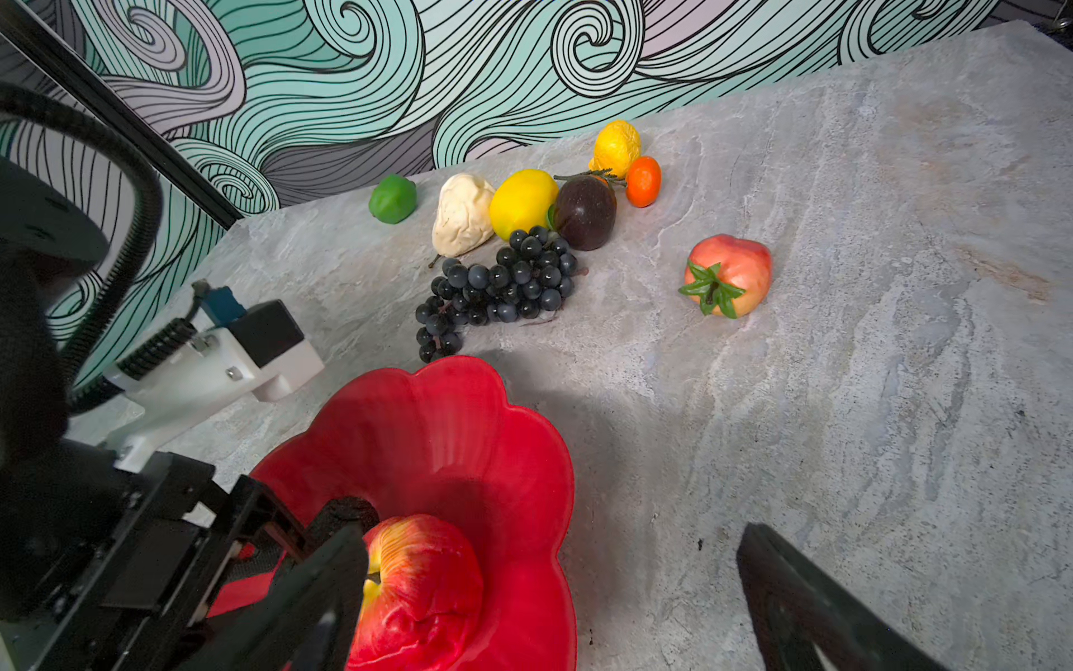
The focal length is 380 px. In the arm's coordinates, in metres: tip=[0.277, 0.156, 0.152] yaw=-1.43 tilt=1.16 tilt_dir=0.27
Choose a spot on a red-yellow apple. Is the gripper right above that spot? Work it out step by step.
Red-yellow apple: at (417, 586)
Spot straight below the gripper: (624, 609)
Error right in the picture ≈ -0.089 m
Error up in the picture ≈ 0.004 m
Picture right, in the arm's axes = (cos(yaw), sin(yaw)) = (cos(-1.43), sin(-1.43)) = (0.140, -0.990)
Picture up, in the arm's axes = (-sin(yaw), cos(yaw)) = (0.990, 0.140)
Move = error right * picture right + error up * picture up = -0.089 * (0.140, -0.990) + 0.004 * (0.990, 0.140) = (-0.009, 0.089) m
Goal = tip + move = (0.277, 0.156) + (-0.009, 0.089) = (0.268, 0.245) m
Length of the move = sqrt((-0.009)^2 + 0.089^2) = 0.089 m
Lined up (within 0.02 m)? 0.089 >= 0.02, so no
